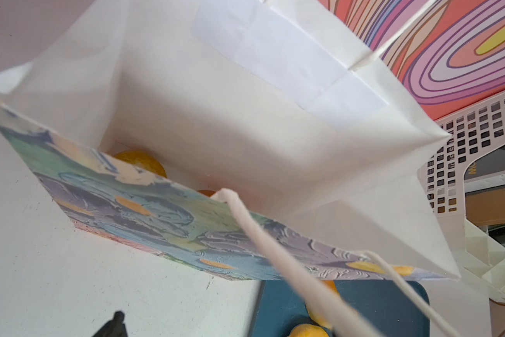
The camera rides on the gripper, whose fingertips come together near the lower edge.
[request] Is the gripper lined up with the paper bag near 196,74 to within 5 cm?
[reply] No.
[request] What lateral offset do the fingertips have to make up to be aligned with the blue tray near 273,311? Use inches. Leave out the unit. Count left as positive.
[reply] -2.6
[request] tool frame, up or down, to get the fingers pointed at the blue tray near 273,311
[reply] down
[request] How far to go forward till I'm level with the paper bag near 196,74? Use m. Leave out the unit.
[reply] 0.148
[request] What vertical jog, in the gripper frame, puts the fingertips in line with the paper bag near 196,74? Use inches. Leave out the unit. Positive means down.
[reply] -2.8
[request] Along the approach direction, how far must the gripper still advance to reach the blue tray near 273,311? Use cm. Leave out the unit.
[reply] 19.7
